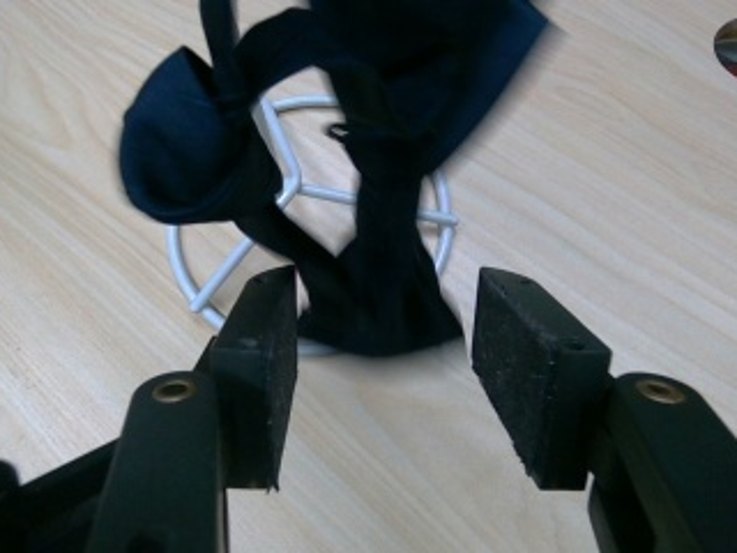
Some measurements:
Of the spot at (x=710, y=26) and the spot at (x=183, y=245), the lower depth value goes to the spot at (x=183, y=245).
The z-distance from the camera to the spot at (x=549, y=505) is twenty centimetres.
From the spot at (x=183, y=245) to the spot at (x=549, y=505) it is nineteen centimetres.
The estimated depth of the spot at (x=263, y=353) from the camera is seven centimetres.
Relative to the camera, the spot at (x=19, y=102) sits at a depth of twenty-seven centimetres.
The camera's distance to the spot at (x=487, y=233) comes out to twenty-four centimetres.
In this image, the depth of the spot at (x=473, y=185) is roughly twenty-five centimetres.
